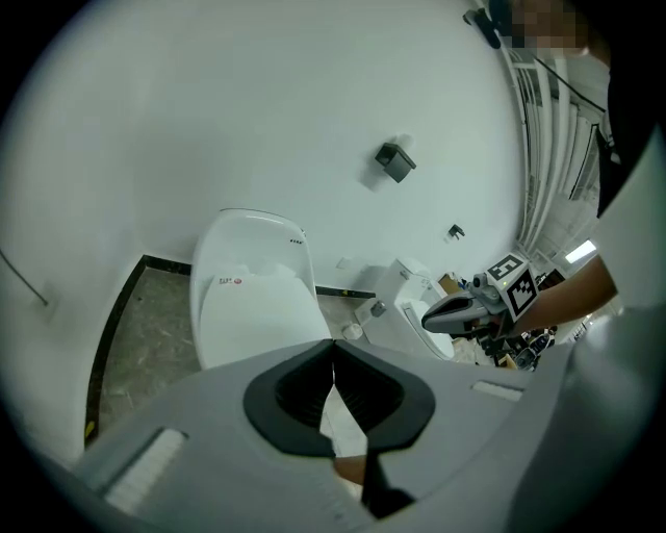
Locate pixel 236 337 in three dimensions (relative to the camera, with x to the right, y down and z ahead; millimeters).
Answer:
(-233, 180, 329)

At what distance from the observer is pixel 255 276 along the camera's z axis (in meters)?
0.49

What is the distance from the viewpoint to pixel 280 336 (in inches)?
15.38

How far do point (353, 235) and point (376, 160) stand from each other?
0.46 metres

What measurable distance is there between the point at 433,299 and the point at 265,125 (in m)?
1.88

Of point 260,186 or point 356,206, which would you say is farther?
point 356,206

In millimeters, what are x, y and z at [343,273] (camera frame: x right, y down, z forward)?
(89, 68, 1207)

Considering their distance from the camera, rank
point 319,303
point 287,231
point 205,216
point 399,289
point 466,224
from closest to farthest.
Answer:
point 287,231
point 205,216
point 399,289
point 319,303
point 466,224

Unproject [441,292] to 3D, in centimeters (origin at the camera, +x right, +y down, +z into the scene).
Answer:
(125.7, 31.8, 158.3)

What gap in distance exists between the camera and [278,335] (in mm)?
390

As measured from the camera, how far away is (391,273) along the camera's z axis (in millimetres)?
1063

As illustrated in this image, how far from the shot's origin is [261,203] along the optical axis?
68.0cm

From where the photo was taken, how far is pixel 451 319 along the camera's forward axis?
201 mm

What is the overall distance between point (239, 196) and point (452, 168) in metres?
1.34

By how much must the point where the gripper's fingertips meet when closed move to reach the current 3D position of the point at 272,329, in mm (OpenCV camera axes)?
(-171, 123, 283)

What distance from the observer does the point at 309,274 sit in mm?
617

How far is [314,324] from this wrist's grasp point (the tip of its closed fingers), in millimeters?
404

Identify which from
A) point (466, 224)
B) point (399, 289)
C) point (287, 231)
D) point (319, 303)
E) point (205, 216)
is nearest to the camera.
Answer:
point (287, 231)

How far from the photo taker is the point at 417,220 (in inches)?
42.64

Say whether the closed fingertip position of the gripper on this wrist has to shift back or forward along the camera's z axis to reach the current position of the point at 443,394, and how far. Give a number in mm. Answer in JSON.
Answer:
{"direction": "back", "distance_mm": 68}

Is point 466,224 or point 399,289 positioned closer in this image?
point 399,289

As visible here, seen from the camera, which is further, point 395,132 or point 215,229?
point 395,132

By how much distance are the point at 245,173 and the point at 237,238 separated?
0.35 meters

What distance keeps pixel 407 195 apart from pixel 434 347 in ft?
3.12

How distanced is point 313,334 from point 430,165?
1.13m

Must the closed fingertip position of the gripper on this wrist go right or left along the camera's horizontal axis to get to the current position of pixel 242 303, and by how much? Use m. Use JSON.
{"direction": "left", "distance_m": 0.255}

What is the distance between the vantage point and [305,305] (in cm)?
51.7
